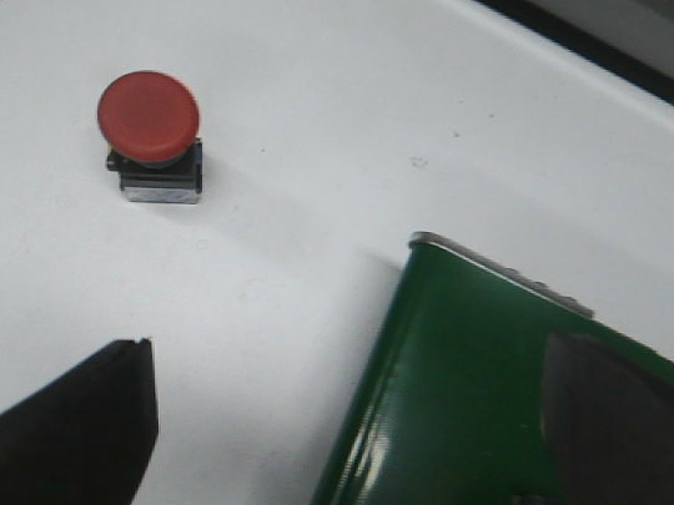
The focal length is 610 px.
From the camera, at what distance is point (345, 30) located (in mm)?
352

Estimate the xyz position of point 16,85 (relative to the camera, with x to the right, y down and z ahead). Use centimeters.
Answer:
(-16.0, -8.4, 30.9)

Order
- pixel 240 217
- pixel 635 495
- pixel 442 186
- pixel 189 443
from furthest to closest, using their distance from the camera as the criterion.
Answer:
pixel 442 186, pixel 240 217, pixel 189 443, pixel 635 495

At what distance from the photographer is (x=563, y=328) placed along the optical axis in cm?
25.7

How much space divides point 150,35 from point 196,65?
0.095ft

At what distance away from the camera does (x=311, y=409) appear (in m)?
0.30

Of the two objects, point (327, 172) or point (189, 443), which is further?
point (327, 172)

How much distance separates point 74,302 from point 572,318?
224mm

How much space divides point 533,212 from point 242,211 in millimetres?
163

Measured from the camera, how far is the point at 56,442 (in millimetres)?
81

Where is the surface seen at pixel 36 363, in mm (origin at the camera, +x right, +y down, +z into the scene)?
(-135, 50, 282)

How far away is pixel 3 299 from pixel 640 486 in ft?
0.92

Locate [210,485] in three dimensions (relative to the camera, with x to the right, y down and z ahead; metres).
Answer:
(-0.057, 0.105, 0.283)

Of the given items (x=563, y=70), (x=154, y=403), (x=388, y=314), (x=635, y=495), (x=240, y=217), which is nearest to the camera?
(x=635, y=495)

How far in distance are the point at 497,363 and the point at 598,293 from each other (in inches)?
4.89

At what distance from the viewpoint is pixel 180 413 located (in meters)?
0.29

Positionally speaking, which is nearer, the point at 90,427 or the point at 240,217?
the point at 90,427

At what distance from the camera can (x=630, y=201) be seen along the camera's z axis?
14.11 inches

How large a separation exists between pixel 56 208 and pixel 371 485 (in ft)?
0.64

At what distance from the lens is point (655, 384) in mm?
85

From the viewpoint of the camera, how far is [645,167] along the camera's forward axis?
0.37m

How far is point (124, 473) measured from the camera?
9.7cm

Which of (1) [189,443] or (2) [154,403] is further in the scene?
(1) [189,443]
